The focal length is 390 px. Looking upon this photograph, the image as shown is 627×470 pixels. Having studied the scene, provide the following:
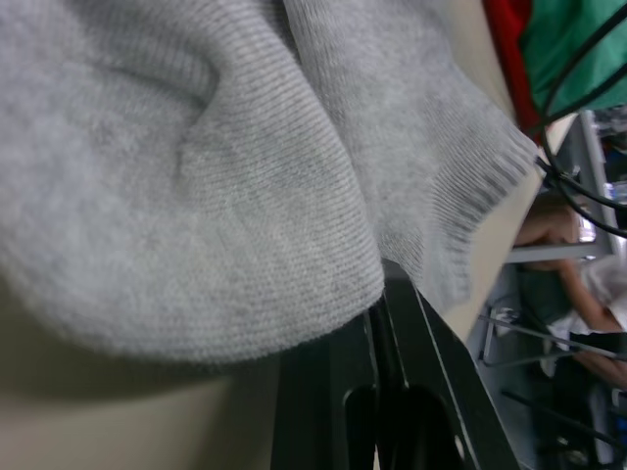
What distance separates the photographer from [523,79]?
0.896 ft

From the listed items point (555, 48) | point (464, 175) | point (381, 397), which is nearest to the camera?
point (381, 397)

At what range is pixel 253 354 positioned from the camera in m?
0.064

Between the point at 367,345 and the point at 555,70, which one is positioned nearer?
the point at 367,345

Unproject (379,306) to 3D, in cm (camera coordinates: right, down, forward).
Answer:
(1.2, 1.2, 6.6)

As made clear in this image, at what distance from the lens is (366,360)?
60 mm

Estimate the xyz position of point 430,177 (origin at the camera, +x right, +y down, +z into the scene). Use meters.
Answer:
(0.038, -0.018, 0.123)

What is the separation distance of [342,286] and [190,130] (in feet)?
0.125

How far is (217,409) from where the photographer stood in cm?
6.9

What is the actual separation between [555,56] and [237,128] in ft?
0.928

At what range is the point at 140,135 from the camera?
0.219ft

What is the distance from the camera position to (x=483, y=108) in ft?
0.450

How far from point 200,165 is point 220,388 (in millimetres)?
40

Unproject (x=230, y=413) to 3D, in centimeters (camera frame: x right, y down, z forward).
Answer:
(-1.5, 3.3, 7.1)

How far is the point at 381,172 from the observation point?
104 mm

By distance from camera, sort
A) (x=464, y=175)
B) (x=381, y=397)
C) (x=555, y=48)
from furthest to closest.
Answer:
(x=555, y=48)
(x=464, y=175)
(x=381, y=397)

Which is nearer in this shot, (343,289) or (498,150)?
(343,289)

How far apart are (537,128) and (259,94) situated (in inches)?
10.69

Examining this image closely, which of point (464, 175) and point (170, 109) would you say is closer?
point (170, 109)

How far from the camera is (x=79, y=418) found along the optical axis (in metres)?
0.062

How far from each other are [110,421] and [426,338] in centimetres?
5.4

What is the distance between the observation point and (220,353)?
0.210 ft

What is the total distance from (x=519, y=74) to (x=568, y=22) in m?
0.040
